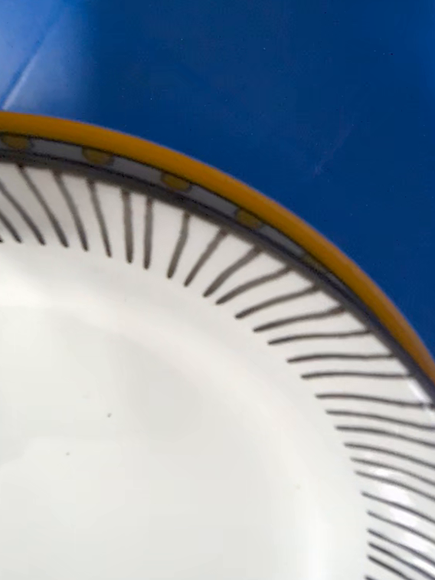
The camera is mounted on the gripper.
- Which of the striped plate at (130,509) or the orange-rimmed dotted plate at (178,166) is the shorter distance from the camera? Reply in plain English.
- The orange-rimmed dotted plate, by the look of it.
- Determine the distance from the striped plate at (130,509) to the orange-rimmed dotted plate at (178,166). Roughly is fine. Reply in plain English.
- Roughly 4 inches.
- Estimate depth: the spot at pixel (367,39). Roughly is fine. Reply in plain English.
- I'd say 5 inches.
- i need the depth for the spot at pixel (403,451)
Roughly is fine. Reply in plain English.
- That's 4 inches.
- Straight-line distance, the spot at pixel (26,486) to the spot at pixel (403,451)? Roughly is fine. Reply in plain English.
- They're about 3 inches apart.
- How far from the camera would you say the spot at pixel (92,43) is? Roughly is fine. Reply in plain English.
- It's about 5 inches away.
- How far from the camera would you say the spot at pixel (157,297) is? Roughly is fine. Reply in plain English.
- Looks like 4 inches.
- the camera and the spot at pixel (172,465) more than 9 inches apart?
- nope
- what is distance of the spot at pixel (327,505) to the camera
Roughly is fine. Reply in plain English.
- Close to 5 inches.
